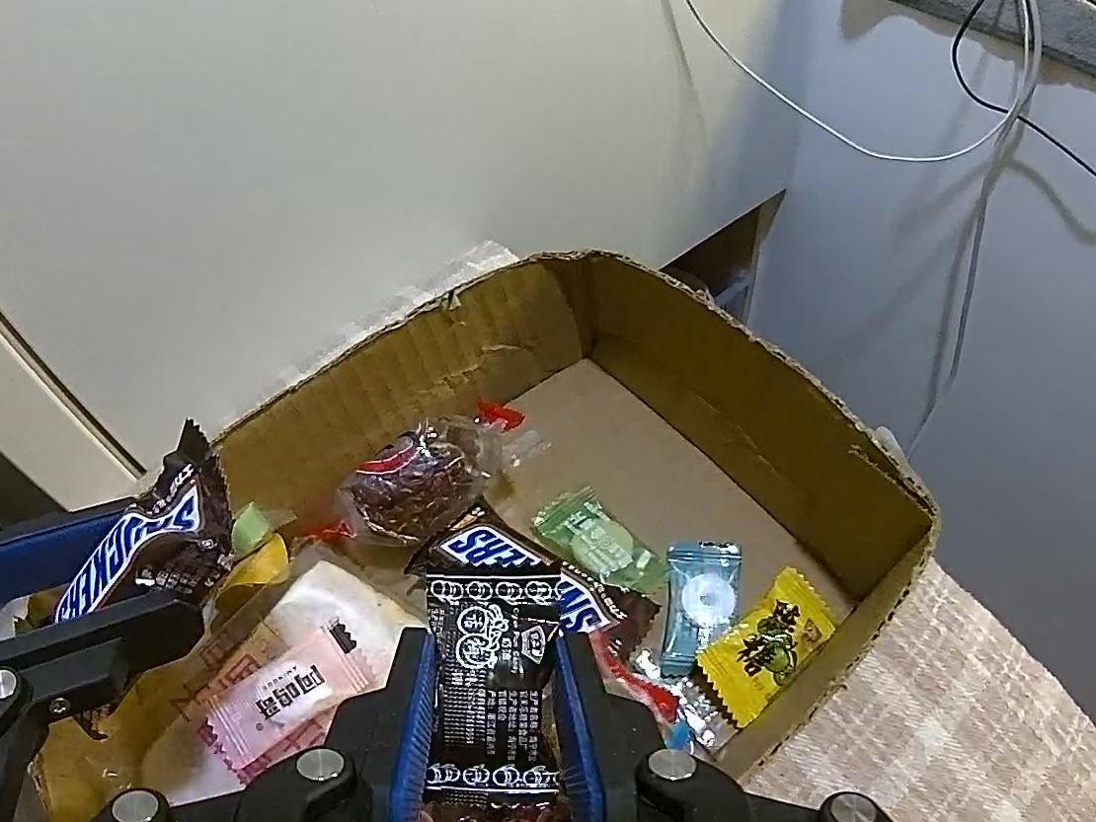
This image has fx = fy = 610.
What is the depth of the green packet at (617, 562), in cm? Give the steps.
Real size ≈ 4.8 cm
Edge pixels: (552, 501), (653, 596)
Size in pixels = √((653 - 552)² + (596 - 501)²) = 139 px
Depth = focal length × real size / size in pixels = 610 × 4.8 / 139 = 21.1 cm
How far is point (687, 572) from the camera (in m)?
0.19
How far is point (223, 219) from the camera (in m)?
0.23
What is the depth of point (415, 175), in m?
0.28
